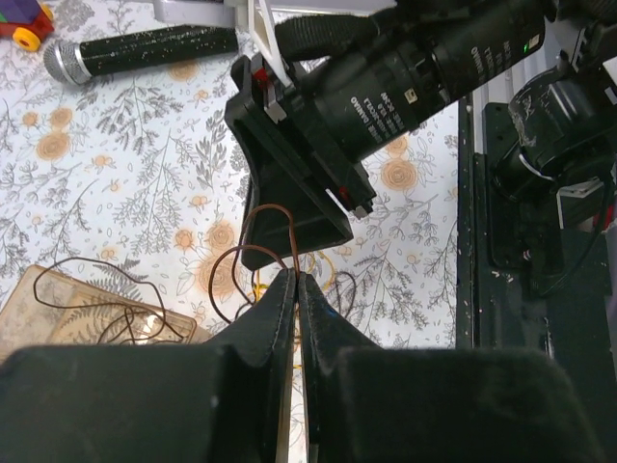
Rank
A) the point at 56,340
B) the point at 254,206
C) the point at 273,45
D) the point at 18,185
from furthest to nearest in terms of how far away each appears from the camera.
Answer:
1. the point at 18,185
2. the point at 56,340
3. the point at 254,206
4. the point at 273,45

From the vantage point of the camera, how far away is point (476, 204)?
40.0 cm

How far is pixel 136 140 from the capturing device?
1.453 ft

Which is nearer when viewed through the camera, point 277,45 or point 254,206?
point 277,45

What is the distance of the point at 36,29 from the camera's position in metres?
0.49

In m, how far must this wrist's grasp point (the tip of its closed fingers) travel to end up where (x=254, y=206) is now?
0.08

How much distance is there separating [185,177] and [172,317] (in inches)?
6.09

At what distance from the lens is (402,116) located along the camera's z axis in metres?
0.19

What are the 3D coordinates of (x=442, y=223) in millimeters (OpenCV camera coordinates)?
(147, -12, 393)

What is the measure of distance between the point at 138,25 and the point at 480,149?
474 mm

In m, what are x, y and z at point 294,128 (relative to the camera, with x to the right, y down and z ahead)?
(-0.003, -0.051, 0.183)

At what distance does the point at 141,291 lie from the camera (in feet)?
1.24

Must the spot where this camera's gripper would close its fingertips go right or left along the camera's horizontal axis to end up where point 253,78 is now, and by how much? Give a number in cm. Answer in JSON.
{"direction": "left", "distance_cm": 2.2}

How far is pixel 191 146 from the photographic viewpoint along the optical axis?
1.434ft

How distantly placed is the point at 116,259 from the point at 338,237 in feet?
0.90

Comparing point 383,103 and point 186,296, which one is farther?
point 186,296

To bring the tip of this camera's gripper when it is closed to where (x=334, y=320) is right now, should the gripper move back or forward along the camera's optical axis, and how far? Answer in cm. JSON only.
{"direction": "back", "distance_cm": 5.6}

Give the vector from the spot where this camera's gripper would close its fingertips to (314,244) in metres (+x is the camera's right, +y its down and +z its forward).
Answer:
(0.010, -0.012, 0.080)

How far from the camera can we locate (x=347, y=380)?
3.3 cm

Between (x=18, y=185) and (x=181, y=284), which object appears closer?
(x=181, y=284)

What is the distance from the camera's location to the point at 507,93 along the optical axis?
44.9cm

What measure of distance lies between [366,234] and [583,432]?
364 millimetres

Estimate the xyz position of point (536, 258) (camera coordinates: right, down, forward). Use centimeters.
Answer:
(22.8, 2.2, 36.3)

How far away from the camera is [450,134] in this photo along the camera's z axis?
0.43m

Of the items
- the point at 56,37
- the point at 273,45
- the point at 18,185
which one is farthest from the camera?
the point at 56,37

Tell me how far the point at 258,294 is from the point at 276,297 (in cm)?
26.5
